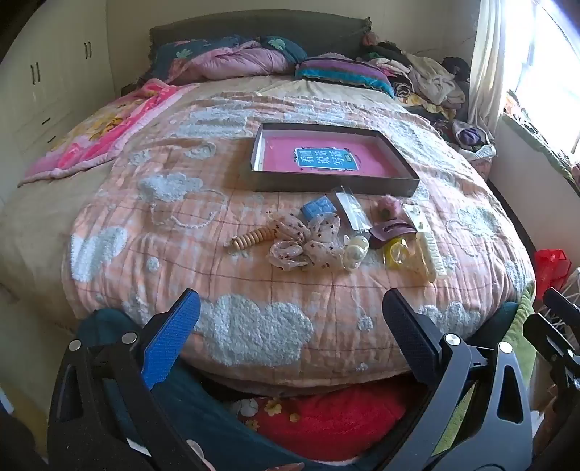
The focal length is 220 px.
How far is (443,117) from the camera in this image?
1.37m

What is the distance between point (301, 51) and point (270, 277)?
4.897 feet

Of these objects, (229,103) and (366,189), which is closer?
(366,189)

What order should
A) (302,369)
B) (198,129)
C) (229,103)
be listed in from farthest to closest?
(229,103), (198,129), (302,369)

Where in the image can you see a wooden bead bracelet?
(250, 238)

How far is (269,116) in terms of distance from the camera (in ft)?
1.99

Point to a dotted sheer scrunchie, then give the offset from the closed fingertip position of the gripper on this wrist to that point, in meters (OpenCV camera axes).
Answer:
(308, 242), offset (0.023, -0.020, 0.138)

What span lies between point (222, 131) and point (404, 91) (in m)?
1.56

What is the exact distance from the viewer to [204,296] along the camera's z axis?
24.6cm

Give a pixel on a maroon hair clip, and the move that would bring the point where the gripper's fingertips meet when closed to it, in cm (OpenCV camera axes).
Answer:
(390, 230), offset (14.6, -3.6, 16.9)

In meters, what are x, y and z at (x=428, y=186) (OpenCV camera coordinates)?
(0.297, -0.094, 0.405)

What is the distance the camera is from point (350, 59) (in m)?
1.10

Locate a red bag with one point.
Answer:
(551, 264)

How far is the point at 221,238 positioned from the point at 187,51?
136.9 cm

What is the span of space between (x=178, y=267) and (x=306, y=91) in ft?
3.12

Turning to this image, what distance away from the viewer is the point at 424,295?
256 mm

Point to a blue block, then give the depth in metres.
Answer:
(319, 209), 0.310 metres

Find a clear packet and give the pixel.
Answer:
[351, 212]

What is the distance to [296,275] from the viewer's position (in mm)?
269

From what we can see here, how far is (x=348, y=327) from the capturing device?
23.9 cm

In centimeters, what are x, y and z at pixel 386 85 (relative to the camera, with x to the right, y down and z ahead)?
(61.0, -91.0, 108.3)

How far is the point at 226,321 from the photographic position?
238mm
